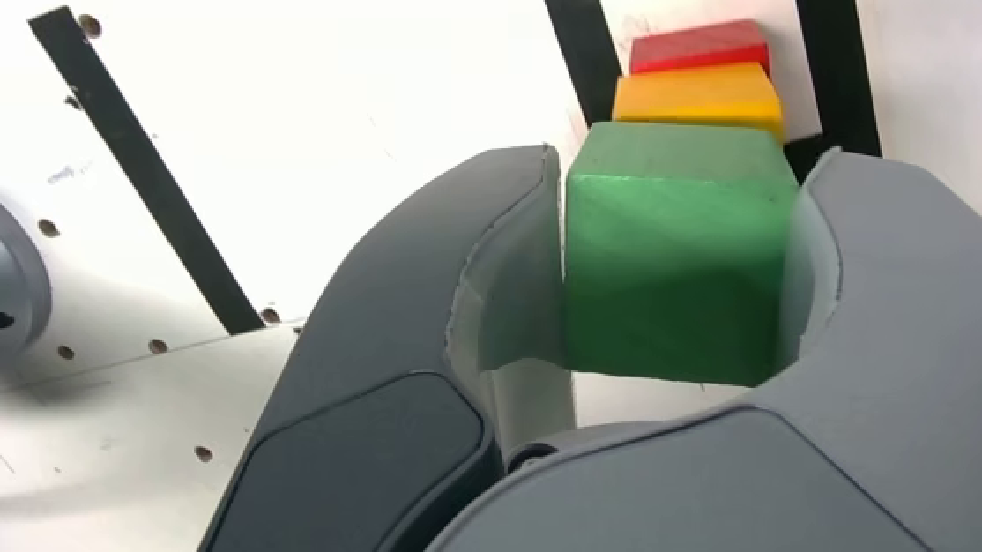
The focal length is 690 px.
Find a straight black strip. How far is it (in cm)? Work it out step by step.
Pixel: (57, 29)
Edges: (47, 14), (244, 330)
Span in pixels = sqrt((244 - 47)^2 + (330 - 14)^2) = 372 px
Real span ≈ 14.8 cm
Depth = focal length * real span / span in pixels = 690 * 14.8 / 372 = 27.5 cm
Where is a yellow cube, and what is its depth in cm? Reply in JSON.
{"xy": [727, 96], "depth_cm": 16.1}
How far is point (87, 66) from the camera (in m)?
0.26
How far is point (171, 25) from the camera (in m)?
0.25
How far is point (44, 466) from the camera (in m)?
0.37
